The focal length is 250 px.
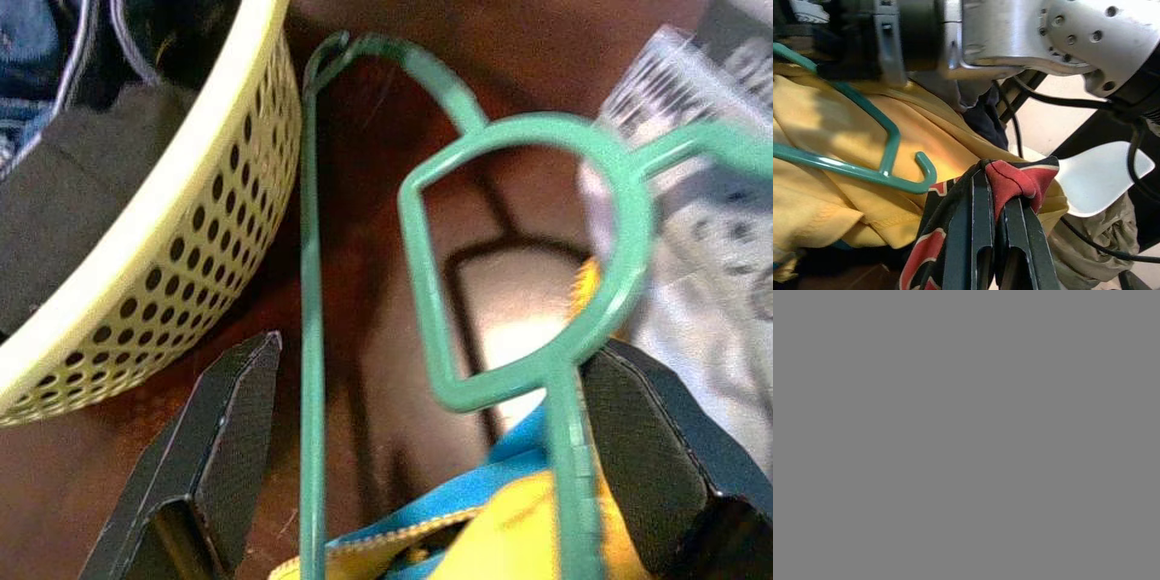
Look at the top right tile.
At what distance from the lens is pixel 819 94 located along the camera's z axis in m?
0.187

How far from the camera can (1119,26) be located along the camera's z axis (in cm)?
12.9

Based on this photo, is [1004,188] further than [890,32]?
No

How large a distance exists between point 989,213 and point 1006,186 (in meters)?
0.011

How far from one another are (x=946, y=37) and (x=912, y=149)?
0.327 feet

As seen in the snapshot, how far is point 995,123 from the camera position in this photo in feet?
1.125

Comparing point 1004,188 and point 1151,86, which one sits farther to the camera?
point 1151,86

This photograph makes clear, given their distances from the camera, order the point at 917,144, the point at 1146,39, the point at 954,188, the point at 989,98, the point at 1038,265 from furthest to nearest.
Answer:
1. the point at 989,98
2. the point at 917,144
3. the point at 1146,39
4. the point at 954,188
5. the point at 1038,265

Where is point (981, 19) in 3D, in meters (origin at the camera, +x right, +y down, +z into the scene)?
(0.007, -0.070, 0.136)

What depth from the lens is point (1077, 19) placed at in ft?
0.428

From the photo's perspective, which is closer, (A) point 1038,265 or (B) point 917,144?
(A) point 1038,265

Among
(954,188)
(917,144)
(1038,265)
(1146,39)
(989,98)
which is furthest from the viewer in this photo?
(989,98)

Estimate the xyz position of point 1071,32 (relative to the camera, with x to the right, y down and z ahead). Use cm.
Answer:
(5.7, -6.2, 13.4)

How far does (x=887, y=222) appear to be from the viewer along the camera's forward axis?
0.162m

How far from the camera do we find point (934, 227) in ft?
0.283

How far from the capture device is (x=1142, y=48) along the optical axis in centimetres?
13.2

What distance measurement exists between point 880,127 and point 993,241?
157 mm

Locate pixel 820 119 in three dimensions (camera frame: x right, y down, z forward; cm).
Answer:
(-10.3, -1.7, 17.1)

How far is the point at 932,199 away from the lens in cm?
11.0

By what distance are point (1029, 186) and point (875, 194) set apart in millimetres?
116

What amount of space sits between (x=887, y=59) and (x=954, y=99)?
12.0cm

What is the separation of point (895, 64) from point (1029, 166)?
0.099 meters

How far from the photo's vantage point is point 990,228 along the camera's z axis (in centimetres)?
7.1
